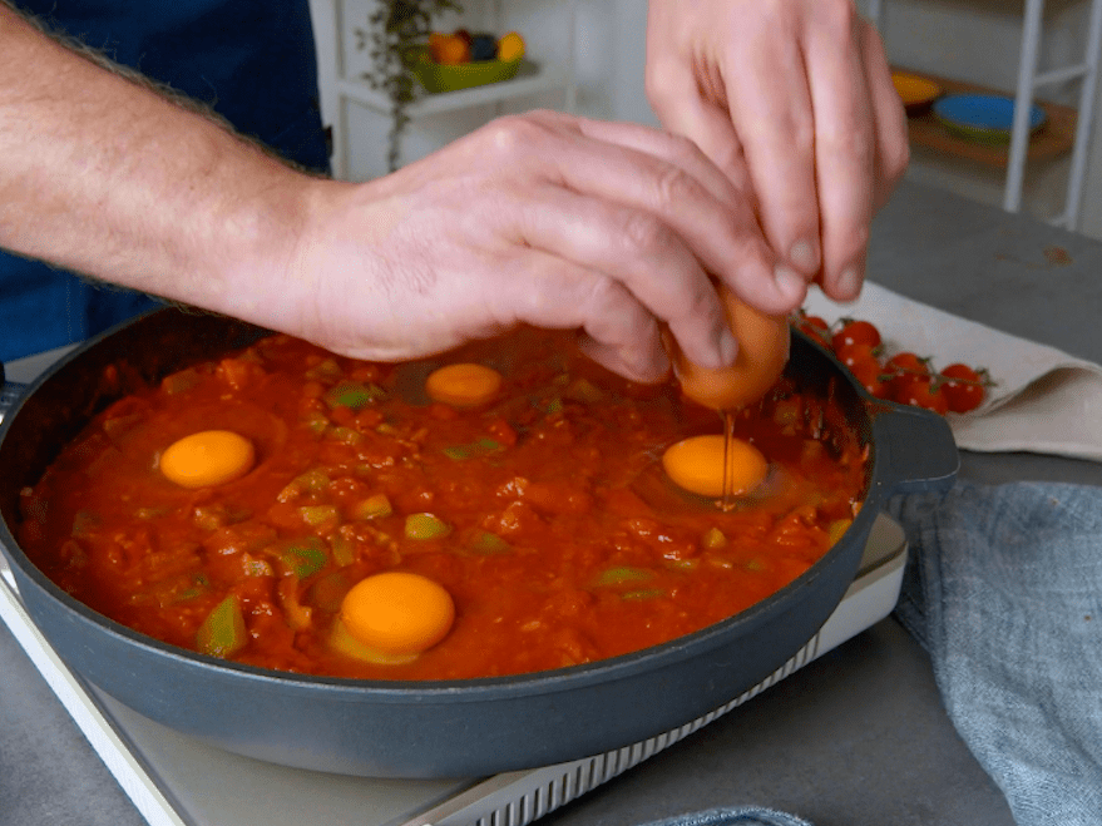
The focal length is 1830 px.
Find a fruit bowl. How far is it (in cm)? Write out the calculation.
Location: (461, 73)
Opposite edges: (411, 73), (518, 69)
Size in pixels = sqrt((518 - 411)^2 + (73 - 69)^2) = 107 px
Actual size: about 17.9 cm
Distance from the camera = focal length * actual size / size in pixels = 1830 * 17.9 / 107 = 306.1 cm
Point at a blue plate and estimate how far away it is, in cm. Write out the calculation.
Location: (981, 115)
Opposite edges: (933, 112), (1044, 120)
Size in pixels = sqrt((1044 - 933)^2 + (120 - 112)^2) = 111 px
Actual size: about 18.1 cm
Distance from the camera = focal length * actual size / size in pixels = 1830 * 18.1 / 111 = 298.4 cm
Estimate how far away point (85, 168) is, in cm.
117.5
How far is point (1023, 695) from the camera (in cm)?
121.5
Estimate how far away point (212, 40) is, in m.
1.661
